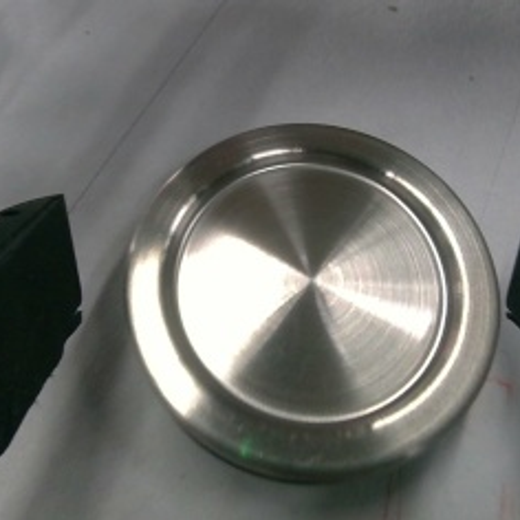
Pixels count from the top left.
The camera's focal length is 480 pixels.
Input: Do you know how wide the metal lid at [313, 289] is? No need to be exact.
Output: About 68 mm
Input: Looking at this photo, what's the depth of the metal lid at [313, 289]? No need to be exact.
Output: About 91 mm
